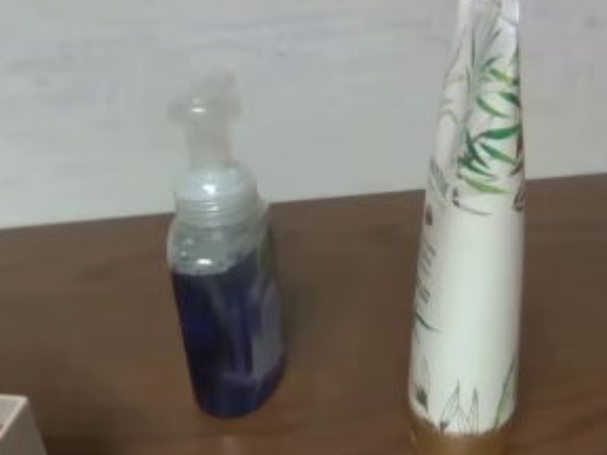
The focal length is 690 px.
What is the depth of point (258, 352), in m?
0.359
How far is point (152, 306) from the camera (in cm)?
48.0
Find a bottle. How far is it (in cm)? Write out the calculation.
Pixel: (222, 251)
Edge pixels: (167, 254), (271, 240)
Size in the image = √((271 − 167)² + (254 − 240)²) = 105 px
Actual size ≈ 5.4 cm
Distance from the camera = focal length × actual size ÷ size in the image = 690 × 5.4 ÷ 105 = 35.5 cm
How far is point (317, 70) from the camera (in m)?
0.537
